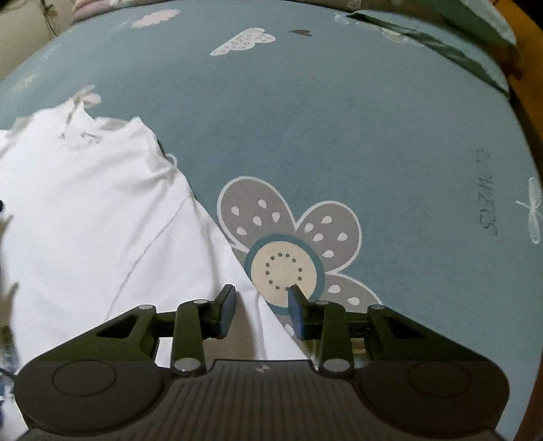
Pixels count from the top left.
What is the Euclidean distance between the surface at (x=378, y=56) and the big grey flower seen at (x=288, y=251)? Report lengths in metres.
Answer: About 0.403 m, straight-line.
The big grey flower seen at (x=288, y=251) or the surface at (x=378, y=56), farther from camera?
Answer: That's the surface at (x=378, y=56).
Camera distance of the surface at (x=275, y=167)? Report lengths in metres.
Answer: 0.224 m, roughly.
Distance between the surface at (x=379, y=233) and the surface at (x=177, y=75) please
Report lengths in metres.
Answer: roughly 0.340 m
Distance from camera: which is greater, the surface at (x=229, y=144) or the surface at (x=379, y=233)?
Answer: The surface at (x=229, y=144), by depth.
What is the direct line distance between the surface at (x=275, y=167) and the surface at (x=229, y=144)? Report lengths in metres.
Answer: roughly 0.055 m
Of the surface at (x=112, y=248) and the surface at (x=348, y=170), which lies nearer to the camera?
Answer: The surface at (x=112, y=248), by the look of it.
Give me the range from the camera to the surface at (x=177, y=75). Report lengths in metres.
Answer: 0.304 m from the camera.
